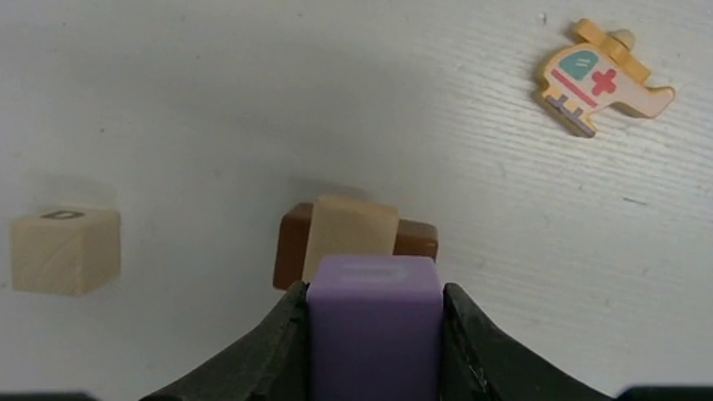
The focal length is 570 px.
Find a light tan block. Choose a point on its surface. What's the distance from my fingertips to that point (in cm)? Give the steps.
Where the fingertips would meet: at (374, 295), depth ≈ 14.9 cm
Light tan block: at (65, 253), depth ≈ 22.0 cm
Forward = object depth - fingertip depth = 22.0 - 14.9 = 7.1 cm
Right of the fingertips ≈ -12.2 cm
Down from the fingertips ≈ -0.5 cm
Straight-line distance = sqrt(forward^2 + right^2 + down^2) = sqrt(7.1^2 + (-12.2)^2 + (-0.5)^2) = 14.1 cm
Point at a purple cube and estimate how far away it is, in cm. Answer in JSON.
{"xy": [373, 303], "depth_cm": 12.0}
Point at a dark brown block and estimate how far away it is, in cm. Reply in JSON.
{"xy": [419, 238], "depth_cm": 21.0}
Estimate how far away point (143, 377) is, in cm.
25.8
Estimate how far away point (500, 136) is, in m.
0.230
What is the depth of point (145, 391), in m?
0.260
